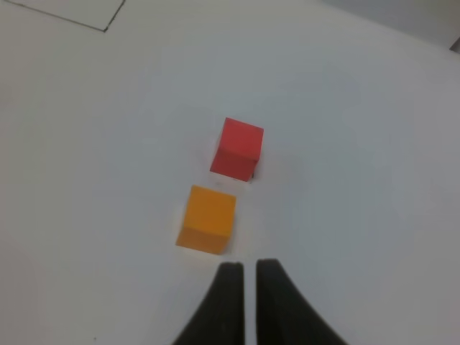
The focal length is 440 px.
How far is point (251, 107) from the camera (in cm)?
49.9
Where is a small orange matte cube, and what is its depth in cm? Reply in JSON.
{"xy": [210, 213], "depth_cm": 35.6}
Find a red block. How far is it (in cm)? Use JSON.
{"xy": [237, 157], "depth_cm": 40.5}
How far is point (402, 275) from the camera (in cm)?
42.1
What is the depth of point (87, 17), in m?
0.511
